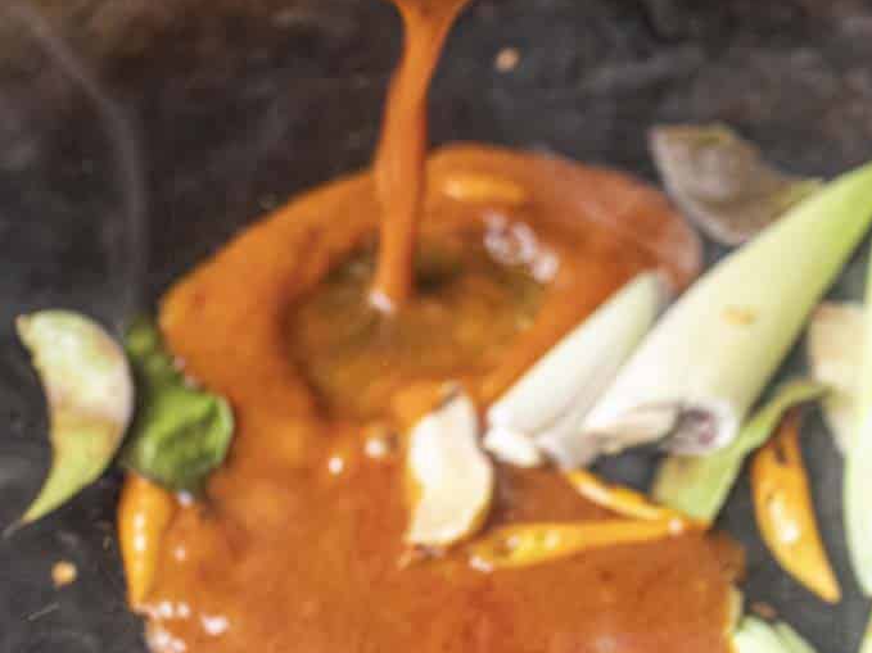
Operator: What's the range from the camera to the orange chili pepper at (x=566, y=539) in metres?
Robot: 0.474
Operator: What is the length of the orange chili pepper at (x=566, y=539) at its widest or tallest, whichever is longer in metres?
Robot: 0.035
